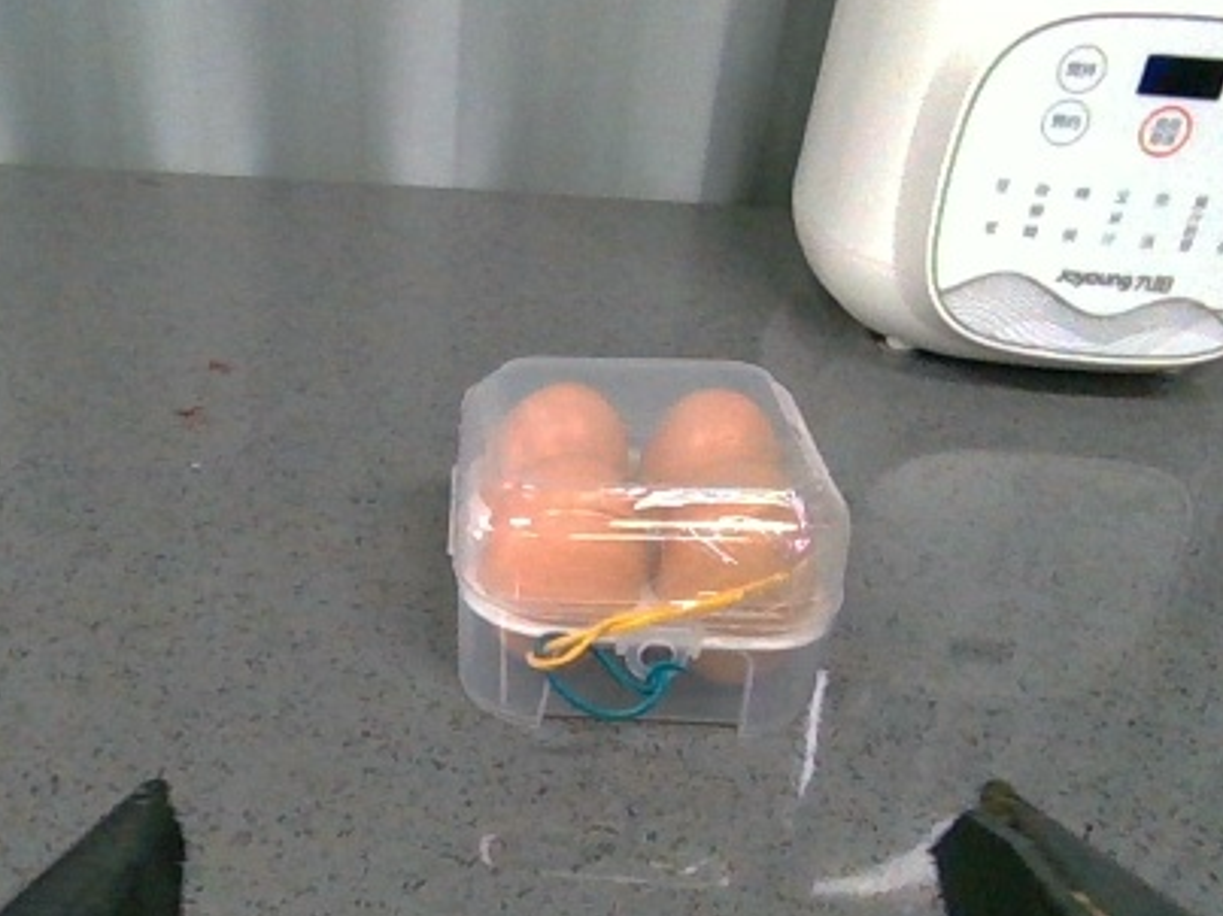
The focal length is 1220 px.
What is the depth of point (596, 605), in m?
0.298
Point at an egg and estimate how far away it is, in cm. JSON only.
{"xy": [711, 429], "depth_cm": 33.1}
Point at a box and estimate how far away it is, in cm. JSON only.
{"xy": [650, 520], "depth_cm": 29.9}
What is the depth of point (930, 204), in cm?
47.8
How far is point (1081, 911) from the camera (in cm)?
8.1
